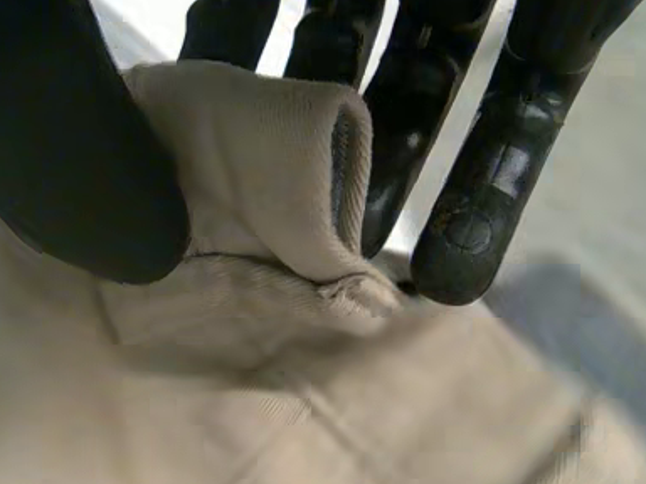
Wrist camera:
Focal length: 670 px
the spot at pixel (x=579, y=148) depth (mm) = 762
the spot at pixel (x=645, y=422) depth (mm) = 610
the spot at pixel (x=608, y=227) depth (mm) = 707
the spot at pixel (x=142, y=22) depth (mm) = 513
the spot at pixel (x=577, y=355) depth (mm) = 666
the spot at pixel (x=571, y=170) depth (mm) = 756
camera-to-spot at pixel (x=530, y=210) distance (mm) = 761
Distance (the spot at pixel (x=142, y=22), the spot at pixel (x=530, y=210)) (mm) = 464
